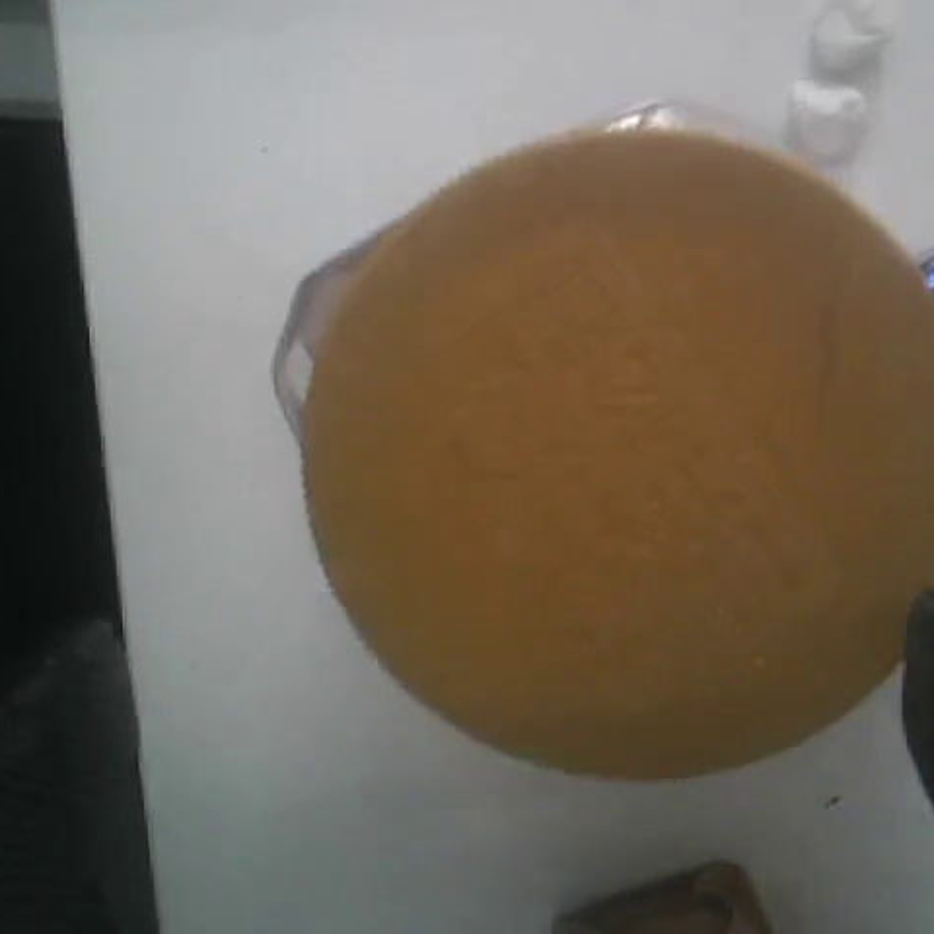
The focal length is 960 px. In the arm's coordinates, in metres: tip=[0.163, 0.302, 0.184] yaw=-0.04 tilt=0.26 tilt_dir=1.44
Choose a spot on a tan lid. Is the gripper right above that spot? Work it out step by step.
Tan lid: at (643, 436)
Going straight down, the gripper lands at: (505, 641)
Gap right in the image ≈ 0.018 m
Gap up in the image ≈ 0.031 m
Image right, in the arm's axes = (cos(yaw), sin(yaw)) = (cos(-0.04), sin(-0.04)) = (0.999, -0.040)
Image up, in the arm's axes = (-sin(yaw), cos(yaw)) = (0.040, 0.999)
Move = gap right × image right + gap up × image up = 0.018 × (0.999, -0.040) + 0.031 × (0.040, 0.999) = (0.019, 0.030) m
Goal = tip + move = (0.163, 0.302) + (0.019, 0.030) = (0.182, 0.332) m
Distance to move = √(0.019² + 0.030²) = 0.036 m
Lined up (within 0.02 m)? 0.036 ≥ 0.02, so no
